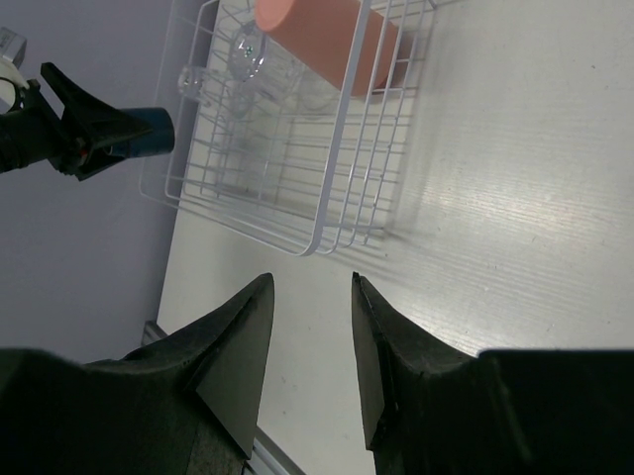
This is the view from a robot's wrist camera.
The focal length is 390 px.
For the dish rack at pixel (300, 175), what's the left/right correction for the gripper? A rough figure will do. 3 centimetres to the left.
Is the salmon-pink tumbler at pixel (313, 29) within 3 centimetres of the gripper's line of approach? Yes.
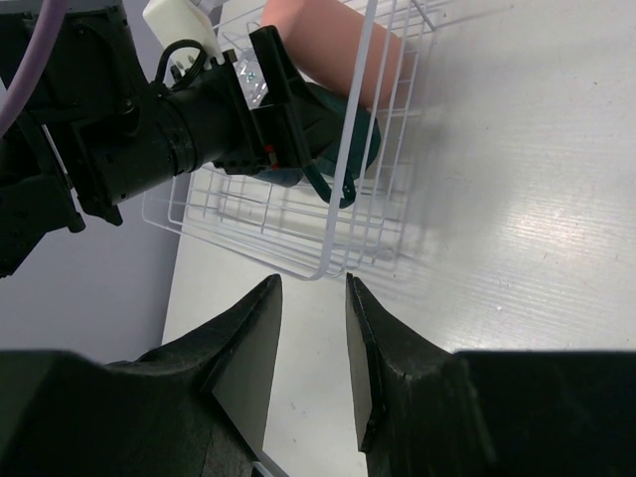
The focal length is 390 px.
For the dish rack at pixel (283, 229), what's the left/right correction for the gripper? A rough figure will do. 5 centimetres to the left.
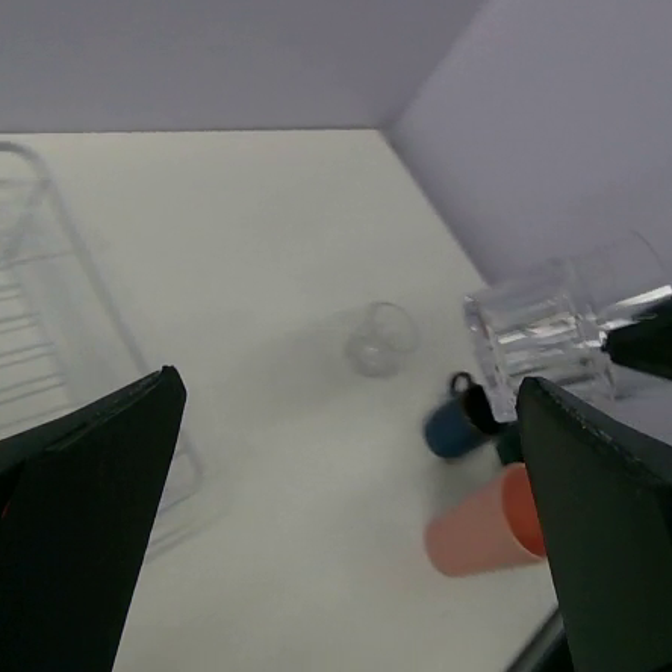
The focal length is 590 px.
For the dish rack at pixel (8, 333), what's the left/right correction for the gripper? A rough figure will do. 30 centimetres to the left.
